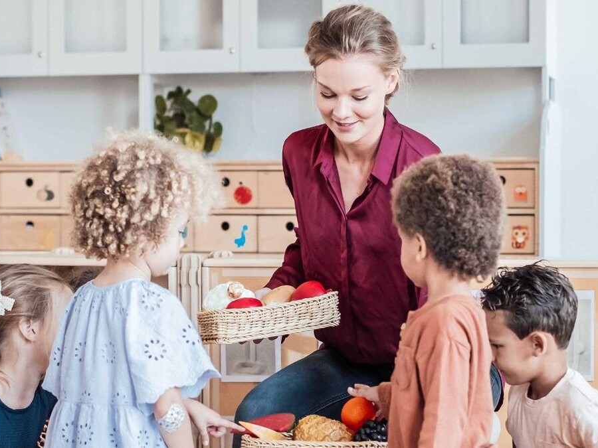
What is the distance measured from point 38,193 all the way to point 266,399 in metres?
2.49

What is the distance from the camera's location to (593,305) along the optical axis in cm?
213

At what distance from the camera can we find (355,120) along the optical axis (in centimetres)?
174

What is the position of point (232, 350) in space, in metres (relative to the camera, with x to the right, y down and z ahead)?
(-0.17, 0.34, 2.31)

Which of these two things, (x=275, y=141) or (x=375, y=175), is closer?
(x=375, y=175)

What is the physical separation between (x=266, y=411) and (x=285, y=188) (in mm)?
2068

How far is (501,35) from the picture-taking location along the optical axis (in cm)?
371

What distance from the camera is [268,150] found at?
4.17 m

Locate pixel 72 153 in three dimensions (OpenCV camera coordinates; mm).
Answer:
(-1131, -351, 4327)

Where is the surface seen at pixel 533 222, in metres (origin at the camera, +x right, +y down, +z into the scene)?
(0.96, -0.01, 3.58)

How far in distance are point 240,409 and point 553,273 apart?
0.71m

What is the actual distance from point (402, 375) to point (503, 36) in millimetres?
2608

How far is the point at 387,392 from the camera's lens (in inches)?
63.8

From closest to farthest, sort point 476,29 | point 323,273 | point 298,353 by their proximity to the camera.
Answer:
1. point 323,273
2. point 298,353
3. point 476,29

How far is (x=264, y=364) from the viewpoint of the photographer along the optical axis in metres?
2.30

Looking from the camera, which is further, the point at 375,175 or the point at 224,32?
the point at 224,32

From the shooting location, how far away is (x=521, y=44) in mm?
3657

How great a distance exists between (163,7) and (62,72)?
0.55 meters

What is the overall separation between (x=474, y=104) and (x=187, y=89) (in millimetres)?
1346

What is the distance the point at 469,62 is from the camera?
369 centimetres

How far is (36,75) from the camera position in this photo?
3.99 metres

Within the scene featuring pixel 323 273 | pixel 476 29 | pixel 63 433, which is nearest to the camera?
pixel 63 433

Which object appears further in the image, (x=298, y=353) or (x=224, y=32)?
(x=224, y=32)
